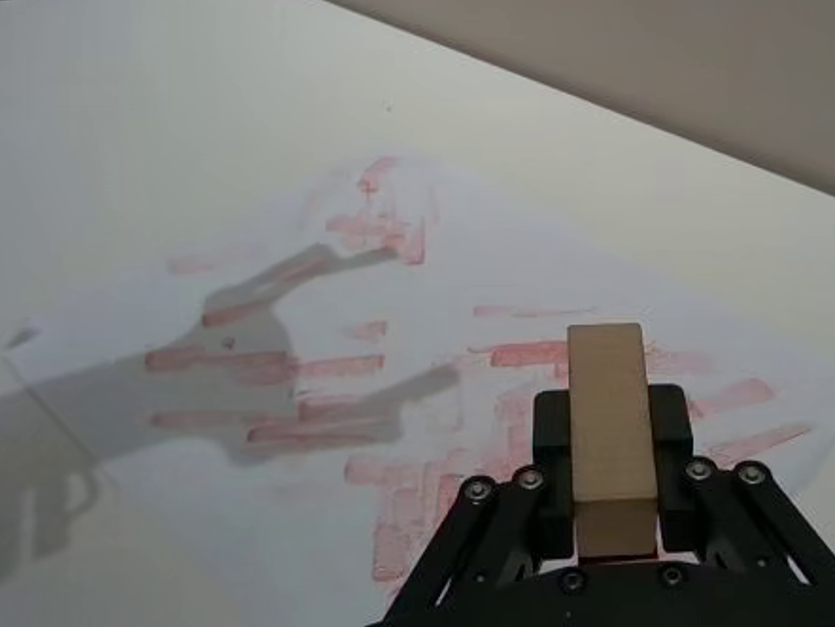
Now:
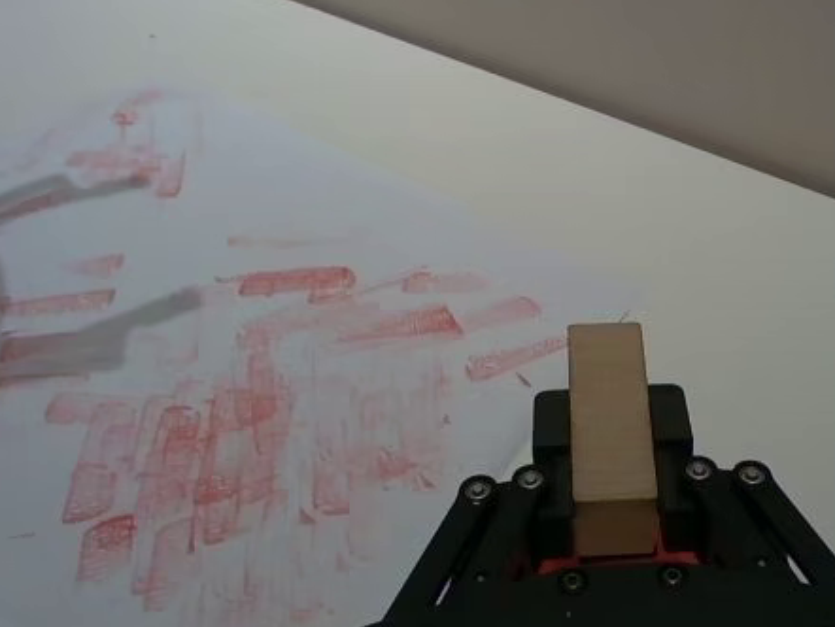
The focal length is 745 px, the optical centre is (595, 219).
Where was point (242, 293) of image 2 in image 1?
[494, 365]
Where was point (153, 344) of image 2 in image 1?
[424, 411]
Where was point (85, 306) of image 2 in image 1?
[361, 371]
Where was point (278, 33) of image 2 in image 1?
[489, 99]
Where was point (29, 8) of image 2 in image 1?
[277, 79]
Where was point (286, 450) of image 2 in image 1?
hidden
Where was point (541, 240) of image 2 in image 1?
[763, 319]
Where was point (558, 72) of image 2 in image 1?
[756, 139]
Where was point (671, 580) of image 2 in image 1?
on the gripper
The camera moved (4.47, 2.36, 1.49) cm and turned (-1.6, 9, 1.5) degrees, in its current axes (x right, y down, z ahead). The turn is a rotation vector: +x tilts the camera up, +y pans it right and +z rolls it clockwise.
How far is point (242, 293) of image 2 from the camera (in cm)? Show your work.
Match in image 1: (494, 365)
Lens distortion: small
With the camera's turn undone = (494, 365) rotated by (1.6, -9, -1.5) degrees = (376, 352)
Shift in x = 376 - 242 = 134 px
Pixels from centre = 376 - 595 = -219 px
Depth = (focal length * move right - pixels from centre * move ahead) / shift = (745 * 4.47 - (-219) * 1.49) / 134 = (3330.15 - (-326.31)) / 134 = 3656.46 / 134 = 27.3 cm
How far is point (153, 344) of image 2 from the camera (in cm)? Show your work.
Match in image 1: (424, 411)
Lens distortion: small
With the camera's turn undone = (424, 411) rotated by (1.6, -9, -1.5) degrees = (302, 404)
Shift in x = 302 - 153 = 149 px
Pixels from centre = 302 - 595 = -293 px
Depth = (focal length * move right - pixels from centre * move ahead) / shift = (745 * 4.47 - (-293) * 1.49) / 149 = (3330.15 - (-436.57)) / 149 = 3766.72 / 149 = 25.3 cm
